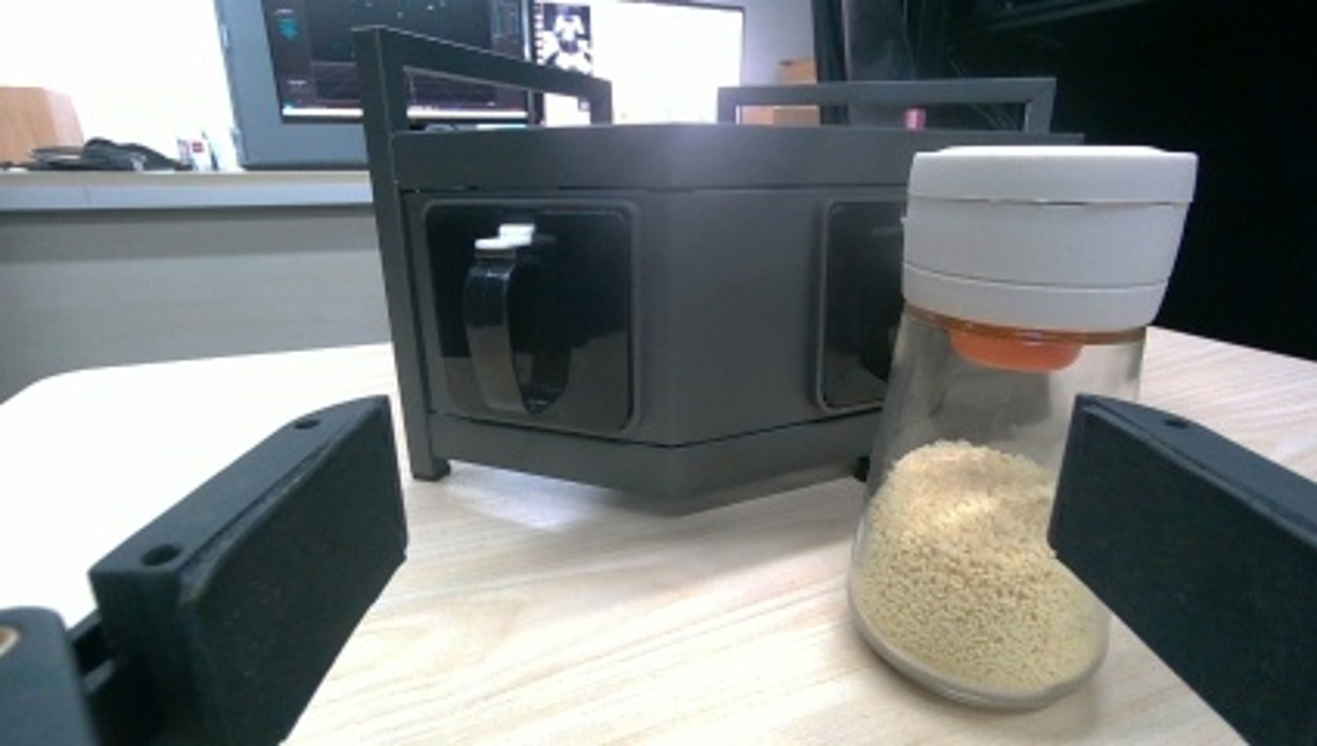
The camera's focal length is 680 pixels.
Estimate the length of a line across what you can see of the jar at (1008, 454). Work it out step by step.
Real size ~ 12.4 cm
Endpoints: (970, 699), (1057, 147)
Size in the image = sqrt((1057 - 970)**2 + (699 - 147)**2) = 559 px
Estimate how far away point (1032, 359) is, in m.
0.142
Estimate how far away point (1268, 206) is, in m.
1.063
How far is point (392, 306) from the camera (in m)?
0.268
